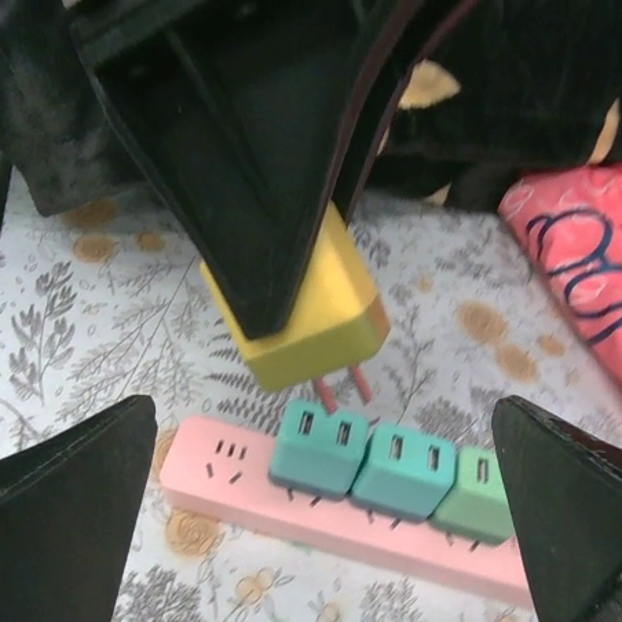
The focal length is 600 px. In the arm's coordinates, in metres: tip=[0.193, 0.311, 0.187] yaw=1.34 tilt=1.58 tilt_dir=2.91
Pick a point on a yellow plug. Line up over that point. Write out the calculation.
Yellow plug: pixel (330, 337)
Where the gripper would land: (258, 616)
Gap right in the picture ≈ 0.003 m
Gap up in the picture ≈ 0.024 m
Picture right, in the arm's axes = (cos(yaw), sin(yaw)) = (cos(1.34), sin(1.34)) = (0.229, 0.973)
Picture up, in the arm's axes = (-sin(yaw), cos(yaw)) = (-0.973, 0.229)
Move = gap right × picture right + gap up × picture up = 0.003 × (0.229, 0.973) + 0.024 × (-0.973, 0.229) = (-0.023, 0.008) m
New position = tip + move = (0.193, 0.311) + (-0.023, 0.008) = (0.170, 0.319) m
Length of the move = √((-0.023)² + 0.008²) = 0.024 m
Already lined up (within 0.02 m)? 0.024 ≥ 0.02, so no
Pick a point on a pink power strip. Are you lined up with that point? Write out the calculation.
Pink power strip: pixel (212, 478)
Where the gripper would land: (258, 616)
Gap right in the picture ≈ -0.029 m
Gap up in the picture ≈ 0.056 m
Picture right, in the arm's axes = (cos(yaw), sin(yaw)) = (cos(1.34), sin(1.34)) = (0.229, 0.973)
Picture up, in the arm's axes = (-sin(yaw), cos(yaw)) = (-0.973, 0.229)
Move = gap right × picture right + gap up × picture up = -0.029 × (0.229, 0.973) + 0.056 × (-0.973, 0.229) = (-0.061, -0.015) m
New position = tip + move = (0.193, 0.311) + (-0.061, -0.015) = (0.132, 0.296) m
Length of the move = √((-0.061)² + (-0.015)²) = 0.063 m
Lined up (within 0.02 m)? 0.063 ≥ 0.02, so no
